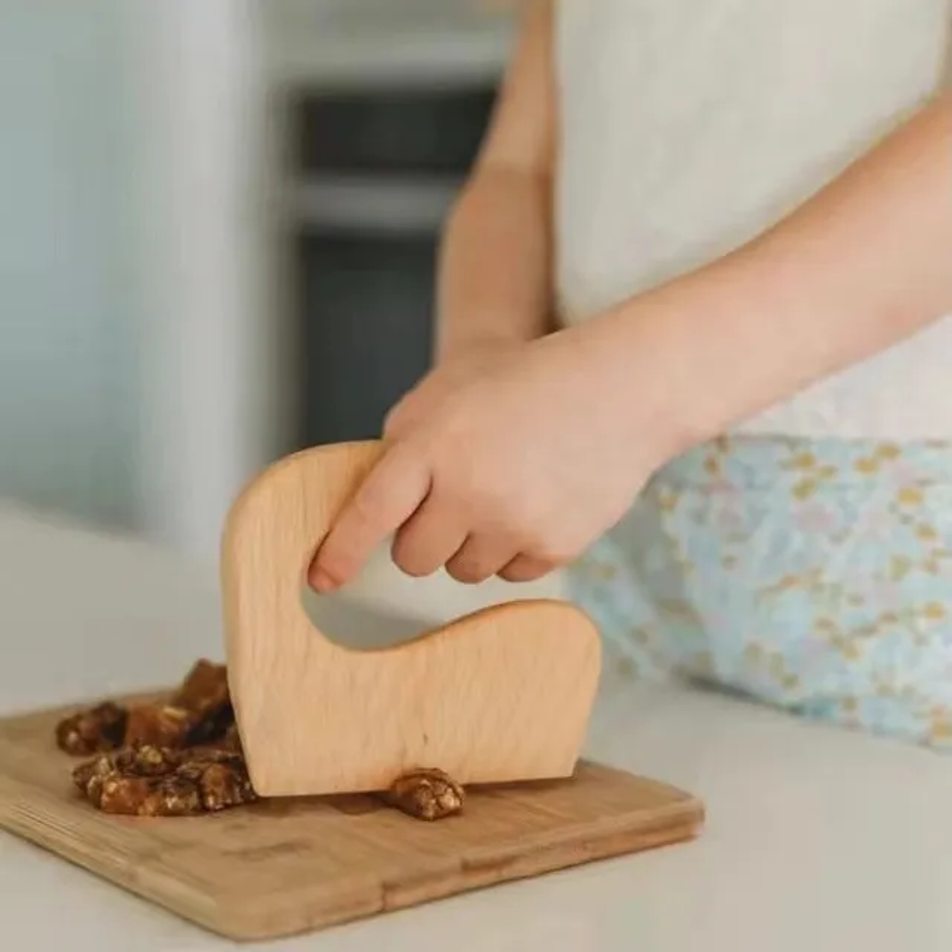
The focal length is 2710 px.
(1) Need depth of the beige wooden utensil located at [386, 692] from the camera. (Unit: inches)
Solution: 36.1
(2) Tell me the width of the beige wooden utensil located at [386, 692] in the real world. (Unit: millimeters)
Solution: 134
